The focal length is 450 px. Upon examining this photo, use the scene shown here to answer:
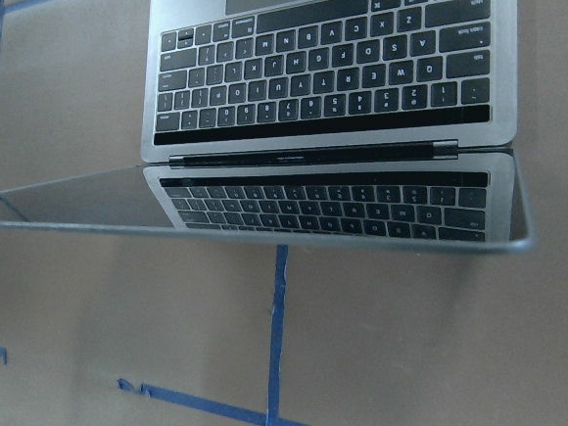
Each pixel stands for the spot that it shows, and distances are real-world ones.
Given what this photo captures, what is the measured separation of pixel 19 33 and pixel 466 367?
0.576 metres

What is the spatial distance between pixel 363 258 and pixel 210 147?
0.158 metres

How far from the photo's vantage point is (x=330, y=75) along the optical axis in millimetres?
339

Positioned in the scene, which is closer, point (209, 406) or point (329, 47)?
point (329, 47)

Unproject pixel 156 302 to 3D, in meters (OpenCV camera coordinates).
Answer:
(-0.114, 0.080, 0.403)

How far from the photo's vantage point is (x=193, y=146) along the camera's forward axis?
1.275 feet

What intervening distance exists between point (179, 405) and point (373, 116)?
0.284 metres

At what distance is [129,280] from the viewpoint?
0.418 metres

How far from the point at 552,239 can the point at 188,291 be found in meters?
0.274

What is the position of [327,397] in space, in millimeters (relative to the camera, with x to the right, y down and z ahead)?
(31, 133, 328)

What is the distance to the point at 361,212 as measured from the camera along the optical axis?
17.3 centimetres

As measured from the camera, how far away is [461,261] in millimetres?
297

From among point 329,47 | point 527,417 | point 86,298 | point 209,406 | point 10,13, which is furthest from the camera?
point 10,13

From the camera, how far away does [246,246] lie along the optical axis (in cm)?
36.8

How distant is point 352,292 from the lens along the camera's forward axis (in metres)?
0.327

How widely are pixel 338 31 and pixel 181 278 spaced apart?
0.782 ft

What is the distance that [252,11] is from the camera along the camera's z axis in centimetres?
37.4

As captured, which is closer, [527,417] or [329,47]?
[527,417]

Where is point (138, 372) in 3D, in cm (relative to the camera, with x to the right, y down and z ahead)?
(-13.1, 14.4, 40.5)

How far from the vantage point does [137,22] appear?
1.448 ft

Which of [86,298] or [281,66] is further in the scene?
[86,298]

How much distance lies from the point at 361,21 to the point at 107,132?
26.7cm

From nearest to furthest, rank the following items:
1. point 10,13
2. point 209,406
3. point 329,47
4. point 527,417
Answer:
point 527,417, point 329,47, point 209,406, point 10,13
